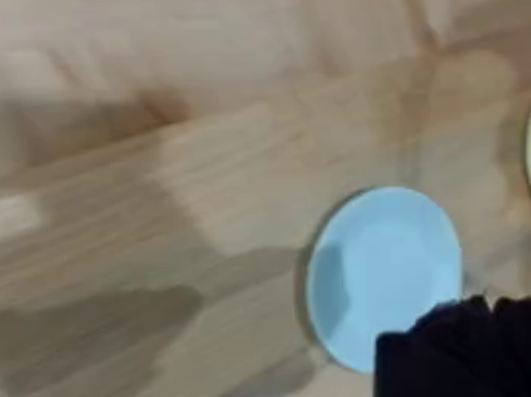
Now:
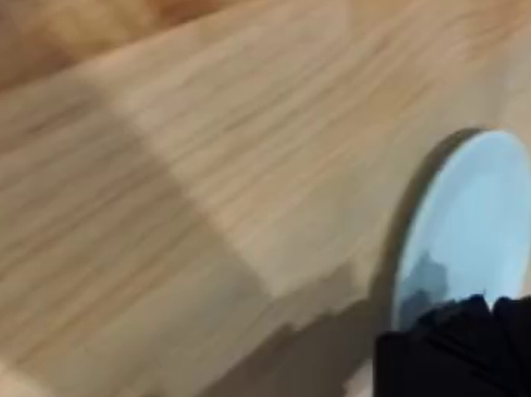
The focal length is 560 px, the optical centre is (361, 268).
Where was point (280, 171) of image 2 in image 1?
[225, 195]
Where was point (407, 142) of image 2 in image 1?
[323, 190]
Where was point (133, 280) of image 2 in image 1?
[138, 233]
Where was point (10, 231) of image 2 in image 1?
[86, 201]
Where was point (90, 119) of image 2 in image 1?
[123, 161]
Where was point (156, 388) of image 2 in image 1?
[146, 289]
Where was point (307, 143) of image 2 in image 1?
[242, 183]
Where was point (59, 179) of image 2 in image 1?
[108, 183]
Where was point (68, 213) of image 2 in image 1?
[110, 197]
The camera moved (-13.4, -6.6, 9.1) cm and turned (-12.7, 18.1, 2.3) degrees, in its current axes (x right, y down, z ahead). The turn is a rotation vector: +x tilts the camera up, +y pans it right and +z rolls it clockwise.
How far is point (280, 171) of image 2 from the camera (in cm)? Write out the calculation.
In image 1: (225, 195)
Lens distortion: small
Without the rotation = (225, 195) rotated by (12.7, -18.1, -2.3) degrees = (-9, 51)
Parallax in x = -9 − 280 = -289 px
Pixels from centre = -9 − 361 = -370 px
Depth = (focal length × move right − pixels from centre × move ahead) / parallax = (560 × (-13.4) − (-370) × 9.1) / (-289) = (-7504 − (-3367)) / (-289) = -4137 / (-289) = 14.3 cm
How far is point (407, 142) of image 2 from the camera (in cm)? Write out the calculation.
In image 1: (323, 190)
Lens distortion: small
Without the rotation = (323, 190) rotated by (12.7, -18.1, -2.3) degrees = (119, 50)
Parallax in x = 119 − 407 = -288 px
Pixels from centre = 119 − 361 = -242 px
Depth = (focal length × move right − pixels from centre × move ahead) / parallax = (560 × (-13.4) − (-242) × 9.1) / (-288) = (-7504 − (-2202.2)) / (-288) = -5301.8 / (-288) = 18.4 cm
